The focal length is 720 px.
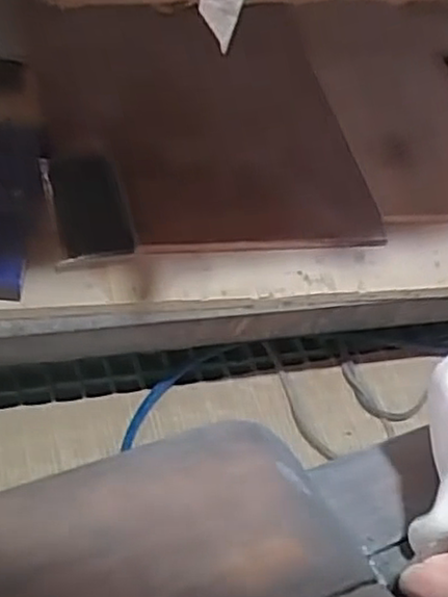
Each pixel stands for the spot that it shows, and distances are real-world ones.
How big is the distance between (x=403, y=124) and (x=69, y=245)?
21.82 inches

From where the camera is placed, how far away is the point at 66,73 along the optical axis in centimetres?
103.1

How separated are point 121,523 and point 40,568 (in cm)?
2.1

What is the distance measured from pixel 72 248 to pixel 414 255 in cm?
43.9

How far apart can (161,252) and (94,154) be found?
21.2 centimetres

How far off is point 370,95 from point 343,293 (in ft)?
1.26

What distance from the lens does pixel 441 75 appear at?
1263mm

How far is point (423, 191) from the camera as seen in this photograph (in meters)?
1.10

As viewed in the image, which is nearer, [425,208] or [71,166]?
[71,166]

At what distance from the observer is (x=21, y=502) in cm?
15.8

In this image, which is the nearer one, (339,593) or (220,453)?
(339,593)

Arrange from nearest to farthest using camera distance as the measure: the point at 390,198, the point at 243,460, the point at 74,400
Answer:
1. the point at 243,460
2. the point at 74,400
3. the point at 390,198

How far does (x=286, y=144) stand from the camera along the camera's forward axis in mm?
1066

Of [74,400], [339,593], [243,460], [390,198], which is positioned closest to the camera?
[339,593]

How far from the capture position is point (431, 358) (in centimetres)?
110.0

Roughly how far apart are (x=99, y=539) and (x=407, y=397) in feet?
3.02

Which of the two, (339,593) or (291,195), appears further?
(291,195)

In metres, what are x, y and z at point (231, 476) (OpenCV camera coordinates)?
(0.002, 0.044, 0.174)

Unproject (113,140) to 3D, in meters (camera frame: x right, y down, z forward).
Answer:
(-0.152, -0.211, 1.054)

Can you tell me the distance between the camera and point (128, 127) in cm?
105.2

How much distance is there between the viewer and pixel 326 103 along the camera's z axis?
111.1 centimetres

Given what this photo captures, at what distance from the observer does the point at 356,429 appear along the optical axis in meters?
0.98

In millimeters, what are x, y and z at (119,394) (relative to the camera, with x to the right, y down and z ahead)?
(-141, 130, 964)
